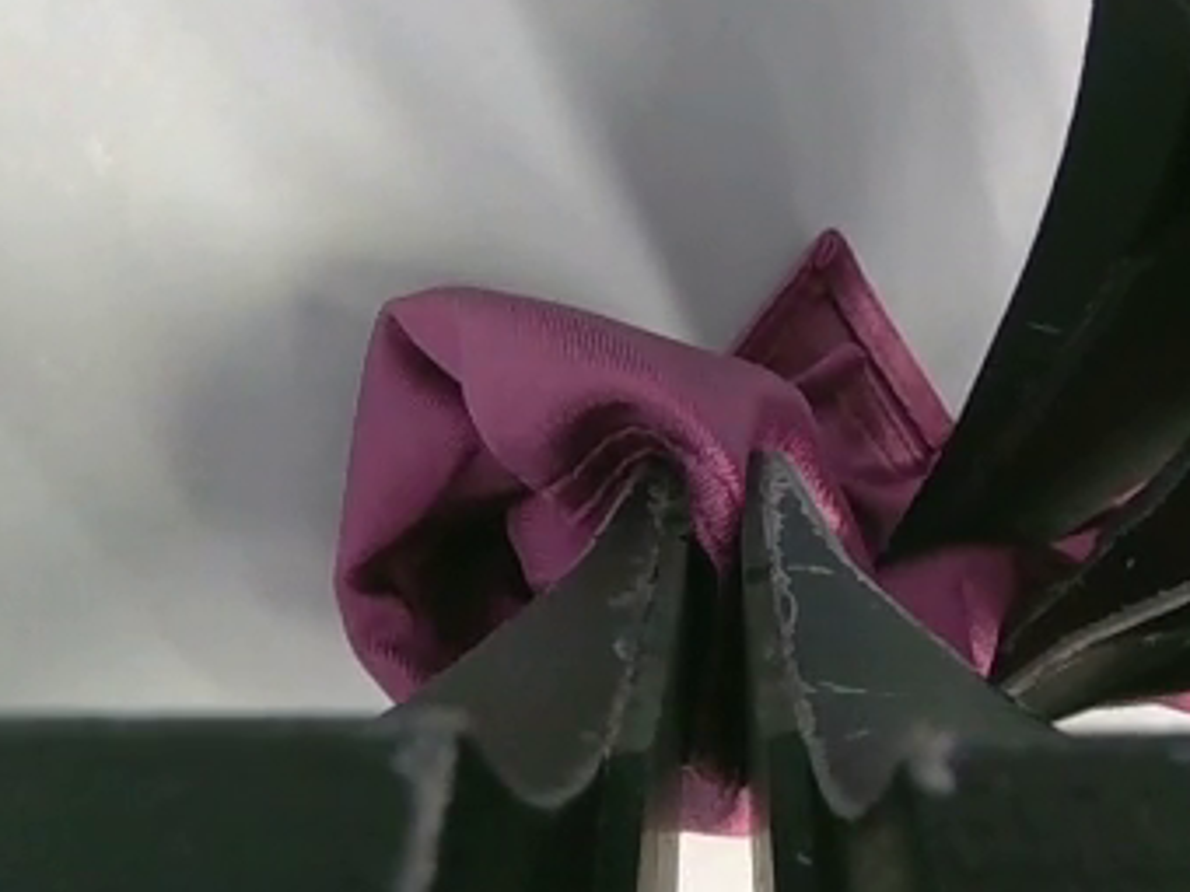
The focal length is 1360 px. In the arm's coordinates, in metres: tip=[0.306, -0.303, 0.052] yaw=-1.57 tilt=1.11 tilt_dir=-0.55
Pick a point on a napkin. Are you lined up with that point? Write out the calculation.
Napkin: at (519, 425)
Where the gripper would land, going straight down: (483, 443)
Gap right in the image ≈ -0.015 m (measured parallel to the ground, though from here the point appears right of the landing spot)
Gap up in the image ≈ 0.005 m
Image right, in the arm's axes = (cos(yaw), sin(yaw)) = (cos(-1.57), sin(-1.57)) = (0.001, -1.000)
Image up, in the arm's axes = (-sin(yaw), cos(yaw)) = (1.000, 0.001)
Move = gap right × image right + gap up × image up = -0.015 × (0.001, -1.000) + 0.005 × (1.000, 0.001) = (0.005, 0.015) m
Goal = tip + move = (0.306, -0.303) + (0.005, 0.015) = (0.311, -0.288) m
Distance to move = √(0.005² + 0.015²) = 0.016 m
Lined up (within 0.02 m)? 0.016 < 0.02, so yes
